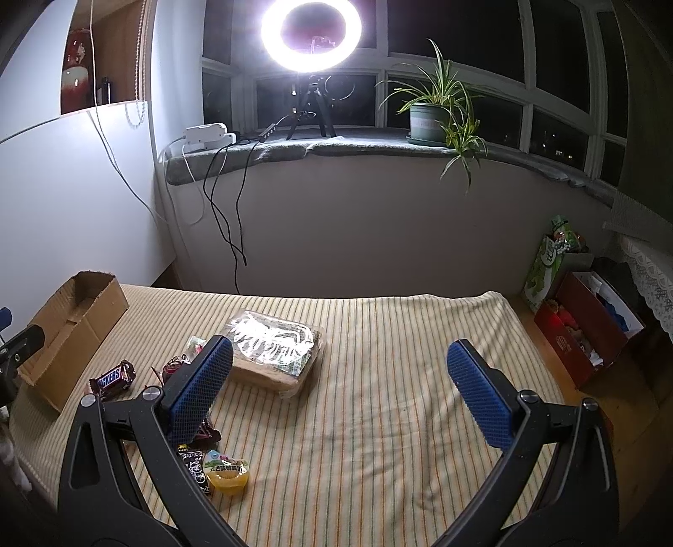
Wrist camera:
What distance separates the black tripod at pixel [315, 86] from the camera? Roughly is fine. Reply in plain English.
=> In this image, the depth of the black tripod at pixel [315, 86] is roughly 596 millimetres.
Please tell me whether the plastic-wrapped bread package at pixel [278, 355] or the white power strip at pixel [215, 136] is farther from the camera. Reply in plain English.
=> Comparing the white power strip at pixel [215, 136] and the plastic-wrapped bread package at pixel [278, 355], the more distant object is the white power strip.
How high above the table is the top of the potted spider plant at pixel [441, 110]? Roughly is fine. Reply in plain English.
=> Measured up from the table, the highest point of the potted spider plant at pixel [441, 110] is at 390 millimetres.
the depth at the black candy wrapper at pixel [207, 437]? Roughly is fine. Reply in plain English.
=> From the viewpoint of this photo, the black candy wrapper at pixel [207, 437] is 187 millimetres away.
